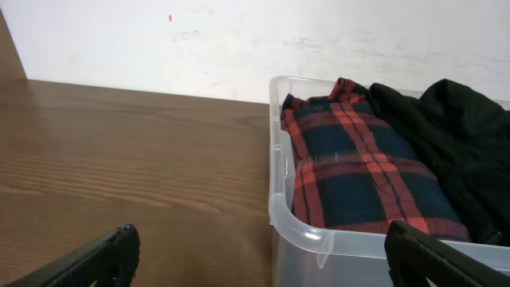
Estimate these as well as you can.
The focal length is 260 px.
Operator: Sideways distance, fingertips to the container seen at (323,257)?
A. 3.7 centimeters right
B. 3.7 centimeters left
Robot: A
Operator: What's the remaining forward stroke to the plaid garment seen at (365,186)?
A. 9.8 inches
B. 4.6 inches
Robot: B
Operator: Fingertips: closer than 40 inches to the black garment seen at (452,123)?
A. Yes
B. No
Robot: A
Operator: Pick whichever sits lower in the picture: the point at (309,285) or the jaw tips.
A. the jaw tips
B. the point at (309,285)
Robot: B
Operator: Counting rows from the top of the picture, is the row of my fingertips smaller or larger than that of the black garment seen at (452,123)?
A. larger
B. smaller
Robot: A
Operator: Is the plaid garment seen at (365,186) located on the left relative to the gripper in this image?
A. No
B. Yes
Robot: A
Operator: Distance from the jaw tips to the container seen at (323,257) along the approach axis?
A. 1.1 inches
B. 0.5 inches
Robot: A
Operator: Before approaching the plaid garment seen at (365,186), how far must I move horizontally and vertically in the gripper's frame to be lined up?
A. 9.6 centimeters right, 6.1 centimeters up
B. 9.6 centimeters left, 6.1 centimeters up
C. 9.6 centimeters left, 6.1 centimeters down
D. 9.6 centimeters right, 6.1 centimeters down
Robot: D
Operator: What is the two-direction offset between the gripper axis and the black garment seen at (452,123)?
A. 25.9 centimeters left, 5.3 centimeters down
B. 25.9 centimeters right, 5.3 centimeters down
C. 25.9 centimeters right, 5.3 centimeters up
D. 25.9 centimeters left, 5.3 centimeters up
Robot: B
